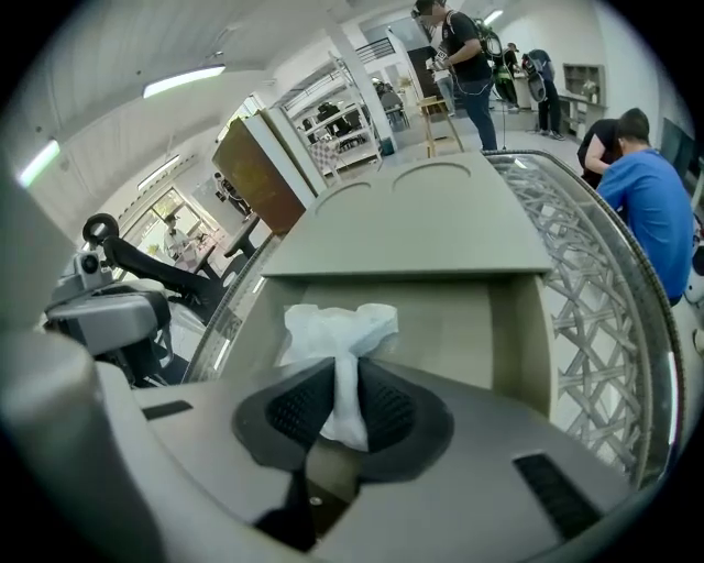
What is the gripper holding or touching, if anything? A crumpled white tissue or cloth
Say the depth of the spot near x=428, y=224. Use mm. 107
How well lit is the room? Brightly lit
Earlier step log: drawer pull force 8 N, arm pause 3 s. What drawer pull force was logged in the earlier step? 8 N
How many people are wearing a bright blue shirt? One
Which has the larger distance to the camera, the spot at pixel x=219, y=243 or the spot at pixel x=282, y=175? spot at pixel x=219, y=243
